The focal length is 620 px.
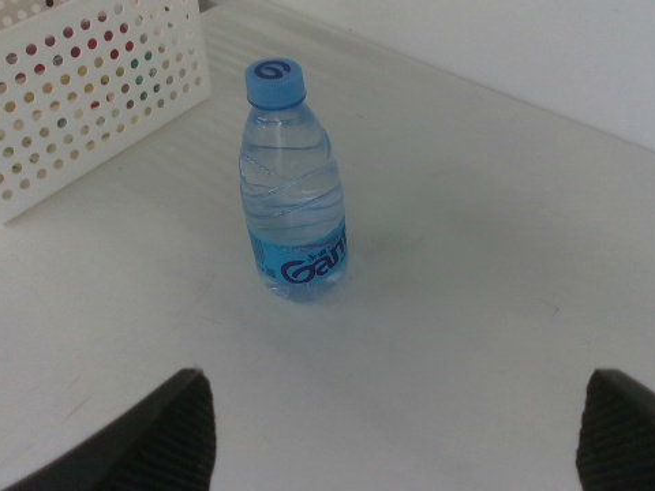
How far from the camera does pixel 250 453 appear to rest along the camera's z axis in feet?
1.161

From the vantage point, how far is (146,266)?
1.524 ft

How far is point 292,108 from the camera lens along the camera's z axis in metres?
0.333

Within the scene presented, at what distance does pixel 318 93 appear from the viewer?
619 millimetres

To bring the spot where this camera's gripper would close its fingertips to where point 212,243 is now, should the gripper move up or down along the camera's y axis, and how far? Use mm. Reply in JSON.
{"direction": "up", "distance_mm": 33}

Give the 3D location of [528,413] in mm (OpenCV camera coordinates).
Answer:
(118, 99, 357)

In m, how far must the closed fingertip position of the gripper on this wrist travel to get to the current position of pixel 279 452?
0.254

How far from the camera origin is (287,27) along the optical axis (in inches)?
28.40

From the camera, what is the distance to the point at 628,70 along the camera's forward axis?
0.503 metres

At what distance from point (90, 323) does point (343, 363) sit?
6.88 inches

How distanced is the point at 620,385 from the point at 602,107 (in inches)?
19.70

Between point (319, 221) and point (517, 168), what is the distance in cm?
21.9

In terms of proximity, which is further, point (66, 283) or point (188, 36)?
point (188, 36)

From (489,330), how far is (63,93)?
363 millimetres

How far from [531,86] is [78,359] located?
45.2 cm

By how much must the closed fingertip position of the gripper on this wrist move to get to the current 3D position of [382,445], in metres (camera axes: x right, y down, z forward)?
(0.017, 0.082, 0.233)

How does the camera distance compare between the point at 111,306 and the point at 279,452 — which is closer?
the point at 279,452

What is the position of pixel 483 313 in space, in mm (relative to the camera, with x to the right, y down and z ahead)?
(105, 46, 411)

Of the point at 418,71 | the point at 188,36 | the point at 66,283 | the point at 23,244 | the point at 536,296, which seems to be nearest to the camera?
the point at 536,296

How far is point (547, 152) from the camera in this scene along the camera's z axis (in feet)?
1.731

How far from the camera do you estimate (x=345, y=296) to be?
1.414 feet

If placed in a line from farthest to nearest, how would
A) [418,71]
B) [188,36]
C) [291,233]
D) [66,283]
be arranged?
[418,71]
[188,36]
[66,283]
[291,233]

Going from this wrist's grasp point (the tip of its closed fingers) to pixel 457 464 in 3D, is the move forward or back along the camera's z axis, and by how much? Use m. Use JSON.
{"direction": "forward", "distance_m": 0.221}

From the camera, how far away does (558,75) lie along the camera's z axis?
0.553 meters

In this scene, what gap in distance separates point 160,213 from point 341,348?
0.200 meters

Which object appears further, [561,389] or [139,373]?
[139,373]

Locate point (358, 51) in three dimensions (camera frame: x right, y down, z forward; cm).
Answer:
(3.4, -21.2, 67.3)
